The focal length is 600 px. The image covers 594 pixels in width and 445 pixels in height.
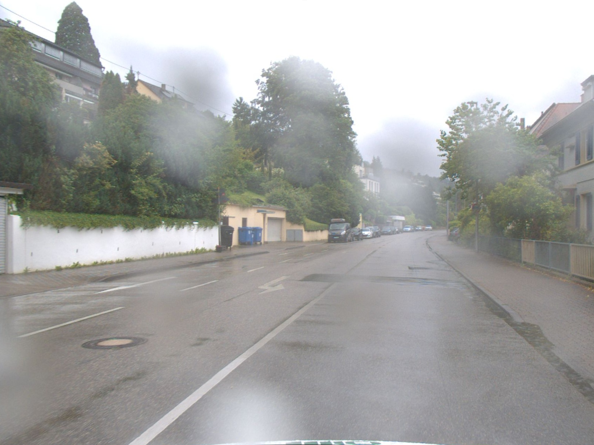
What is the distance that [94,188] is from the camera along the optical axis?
72.7 ft

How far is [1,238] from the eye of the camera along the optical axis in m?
17.4

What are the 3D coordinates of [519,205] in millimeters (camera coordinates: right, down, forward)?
(9167, -649, 24602)

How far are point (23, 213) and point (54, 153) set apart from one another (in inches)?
102

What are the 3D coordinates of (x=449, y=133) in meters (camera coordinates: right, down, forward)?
(7.41, -4.14, 29.02)

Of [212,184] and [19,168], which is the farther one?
[212,184]

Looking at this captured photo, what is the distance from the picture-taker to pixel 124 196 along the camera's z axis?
24.6 meters

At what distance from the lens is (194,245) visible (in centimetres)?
3165

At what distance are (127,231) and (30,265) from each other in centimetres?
615

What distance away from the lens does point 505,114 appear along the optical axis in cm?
2690

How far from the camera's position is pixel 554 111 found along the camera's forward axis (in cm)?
4871

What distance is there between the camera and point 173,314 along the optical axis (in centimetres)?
1017

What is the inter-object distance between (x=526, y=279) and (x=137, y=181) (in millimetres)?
15552

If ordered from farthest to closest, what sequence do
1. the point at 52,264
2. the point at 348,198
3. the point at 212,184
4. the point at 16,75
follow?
the point at 348,198
the point at 212,184
the point at 16,75
the point at 52,264

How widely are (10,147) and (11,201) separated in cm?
157

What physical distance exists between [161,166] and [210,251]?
7325 mm

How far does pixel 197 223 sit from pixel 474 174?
14.6m

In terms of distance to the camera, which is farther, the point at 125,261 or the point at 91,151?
the point at 125,261

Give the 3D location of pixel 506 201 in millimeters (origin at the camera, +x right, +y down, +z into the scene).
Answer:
(8687, -809, 24783)

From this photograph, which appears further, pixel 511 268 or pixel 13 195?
pixel 511 268

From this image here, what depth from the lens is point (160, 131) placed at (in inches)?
1380

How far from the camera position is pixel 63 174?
20345 millimetres

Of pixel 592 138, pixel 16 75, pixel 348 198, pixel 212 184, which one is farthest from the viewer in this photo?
pixel 348 198
